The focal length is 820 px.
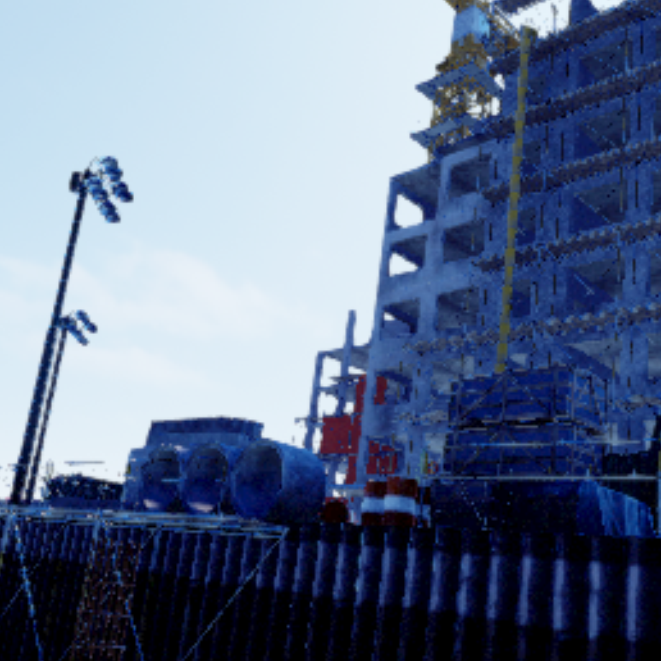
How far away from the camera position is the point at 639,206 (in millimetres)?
39245

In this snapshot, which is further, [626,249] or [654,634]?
[626,249]

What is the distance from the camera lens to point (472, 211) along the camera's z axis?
152 feet

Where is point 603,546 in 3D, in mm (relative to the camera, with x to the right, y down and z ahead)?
(3516, 2834, 10528)

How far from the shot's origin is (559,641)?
10.5m

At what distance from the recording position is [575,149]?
43.0 metres

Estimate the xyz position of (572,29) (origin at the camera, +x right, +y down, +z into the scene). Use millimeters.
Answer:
(12429, -15348, 43660)

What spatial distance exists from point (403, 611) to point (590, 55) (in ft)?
128

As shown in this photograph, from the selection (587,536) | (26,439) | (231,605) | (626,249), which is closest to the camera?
(587,536)

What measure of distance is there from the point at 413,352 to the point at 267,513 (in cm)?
3098

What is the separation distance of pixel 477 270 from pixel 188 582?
104ft

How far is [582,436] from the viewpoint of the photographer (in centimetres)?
1272

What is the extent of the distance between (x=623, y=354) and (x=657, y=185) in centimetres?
959

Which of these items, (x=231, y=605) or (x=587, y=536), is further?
(x=231, y=605)

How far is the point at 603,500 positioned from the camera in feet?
40.7

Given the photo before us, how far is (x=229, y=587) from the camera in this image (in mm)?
15304

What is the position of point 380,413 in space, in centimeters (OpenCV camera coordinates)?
(279, 490, 4652)

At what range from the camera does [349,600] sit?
522 inches

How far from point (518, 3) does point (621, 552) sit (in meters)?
43.8

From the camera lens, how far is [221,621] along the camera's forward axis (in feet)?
49.6

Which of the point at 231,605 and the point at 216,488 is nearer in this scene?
the point at 231,605

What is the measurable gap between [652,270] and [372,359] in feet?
52.1

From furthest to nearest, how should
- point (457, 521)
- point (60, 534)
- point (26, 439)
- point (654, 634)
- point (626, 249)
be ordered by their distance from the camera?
point (626, 249) > point (26, 439) > point (60, 534) > point (457, 521) > point (654, 634)
